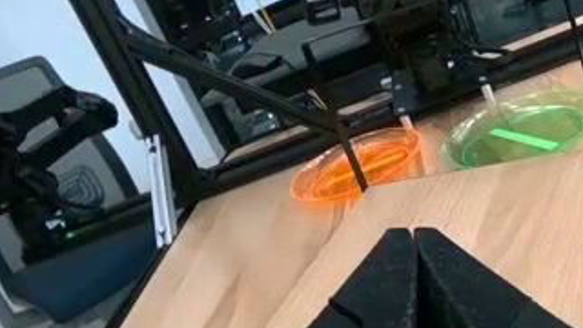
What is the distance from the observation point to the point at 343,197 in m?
0.63

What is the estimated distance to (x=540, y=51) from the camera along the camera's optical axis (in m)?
0.75

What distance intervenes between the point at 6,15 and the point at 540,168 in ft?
9.54

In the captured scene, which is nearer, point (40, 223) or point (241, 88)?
point (241, 88)

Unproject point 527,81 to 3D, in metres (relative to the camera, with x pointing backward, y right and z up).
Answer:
(-0.710, 0.296, 0.104)

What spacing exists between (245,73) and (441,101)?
1.736ft

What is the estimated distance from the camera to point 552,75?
691mm

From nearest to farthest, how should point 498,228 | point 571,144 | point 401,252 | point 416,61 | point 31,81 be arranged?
point 401,252
point 498,228
point 571,144
point 416,61
point 31,81

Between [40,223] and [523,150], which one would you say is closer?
[523,150]

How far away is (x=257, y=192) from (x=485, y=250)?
1.462ft

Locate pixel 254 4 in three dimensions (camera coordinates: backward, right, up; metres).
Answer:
(-3.578, -0.213, 0.960)

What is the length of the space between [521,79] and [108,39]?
0.53m

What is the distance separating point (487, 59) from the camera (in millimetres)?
761

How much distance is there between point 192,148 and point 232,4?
3.00m

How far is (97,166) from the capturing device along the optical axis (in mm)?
2177

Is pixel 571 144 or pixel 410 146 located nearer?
pixel 571 144

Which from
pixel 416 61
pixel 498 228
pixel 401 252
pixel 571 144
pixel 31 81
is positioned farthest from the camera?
pixel 31 81

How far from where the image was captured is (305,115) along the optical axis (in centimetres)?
77.9

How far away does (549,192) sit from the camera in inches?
15.08

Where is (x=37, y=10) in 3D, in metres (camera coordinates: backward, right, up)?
(-2.837, -1.154, 0.710)

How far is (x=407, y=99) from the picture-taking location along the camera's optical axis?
0.76m

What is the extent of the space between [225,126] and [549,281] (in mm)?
3952

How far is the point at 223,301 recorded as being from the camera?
55.1 centimetres
